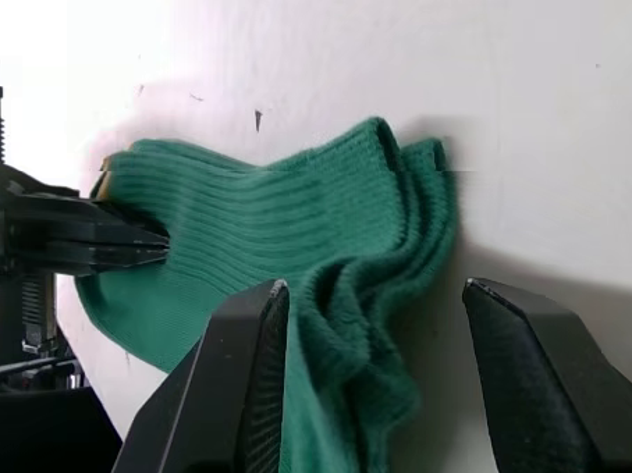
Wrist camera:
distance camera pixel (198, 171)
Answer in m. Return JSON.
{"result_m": 0.191}

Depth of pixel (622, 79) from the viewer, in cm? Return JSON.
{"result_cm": 8.8}

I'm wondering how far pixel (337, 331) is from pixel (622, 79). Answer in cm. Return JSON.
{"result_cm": 6.7}

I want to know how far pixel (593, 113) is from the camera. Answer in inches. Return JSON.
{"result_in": 3.6}

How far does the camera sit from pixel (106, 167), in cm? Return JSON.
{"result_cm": 24.4}

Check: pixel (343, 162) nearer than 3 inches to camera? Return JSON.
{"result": false}

